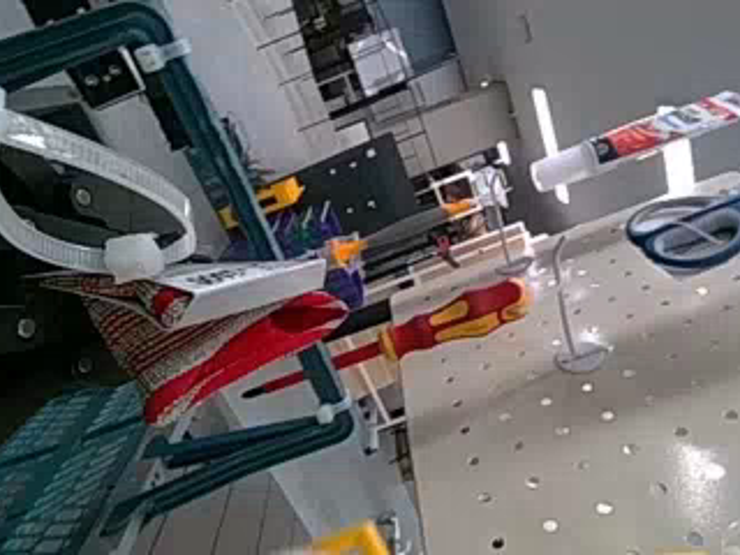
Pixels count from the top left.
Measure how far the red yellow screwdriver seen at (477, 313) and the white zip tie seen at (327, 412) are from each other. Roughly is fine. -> ~12 cm
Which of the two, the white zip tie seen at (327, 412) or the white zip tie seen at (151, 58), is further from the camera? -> The farther one is the white zip tie seen at (327, 412).
